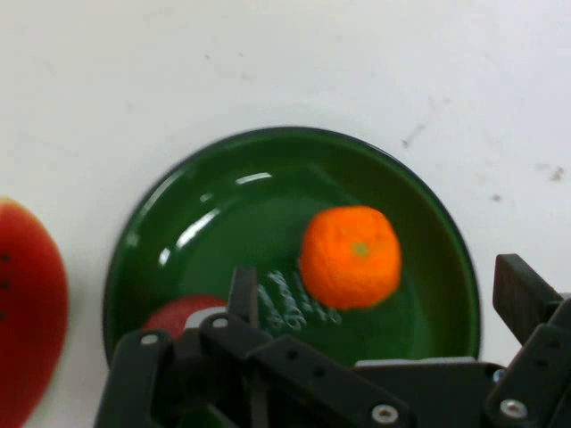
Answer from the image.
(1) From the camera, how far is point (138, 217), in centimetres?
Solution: About 32 cm.
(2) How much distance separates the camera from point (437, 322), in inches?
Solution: It's roughly 13 in from the lens.
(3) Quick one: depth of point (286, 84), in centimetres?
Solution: Approximately 37 cm.
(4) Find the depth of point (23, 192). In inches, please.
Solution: Estimated at 13 in.
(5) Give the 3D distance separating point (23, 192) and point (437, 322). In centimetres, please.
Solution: Roughly 27 cm.
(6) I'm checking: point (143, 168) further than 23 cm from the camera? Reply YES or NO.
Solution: YES
